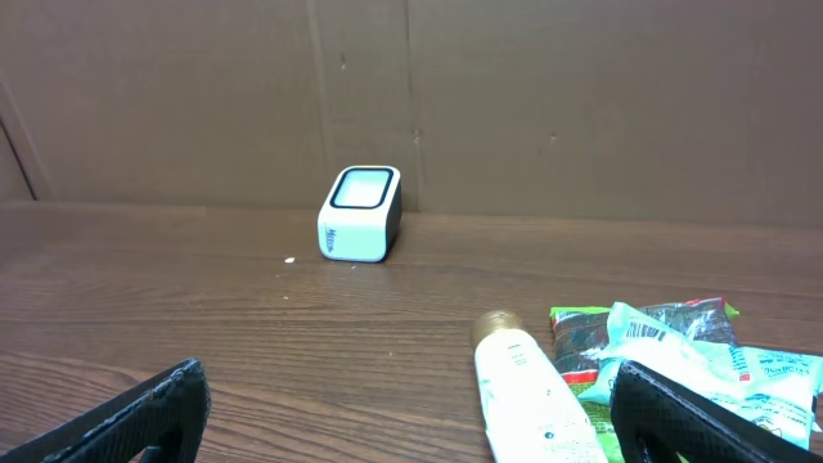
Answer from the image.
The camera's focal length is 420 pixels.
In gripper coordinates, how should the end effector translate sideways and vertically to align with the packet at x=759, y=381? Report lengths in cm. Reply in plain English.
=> It's 19.4 centimeters right and 10.0 centimeters down in the gripper's frame.
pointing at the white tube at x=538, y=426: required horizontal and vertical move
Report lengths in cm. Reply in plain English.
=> Roughly 7.9 centimeters right and 14.4 centimeters down.
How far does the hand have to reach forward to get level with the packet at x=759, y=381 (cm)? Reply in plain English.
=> It's 10.3 centimeters.
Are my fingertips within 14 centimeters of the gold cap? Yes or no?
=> no
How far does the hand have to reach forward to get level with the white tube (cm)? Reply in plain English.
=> Something like 11.0 centimeters.
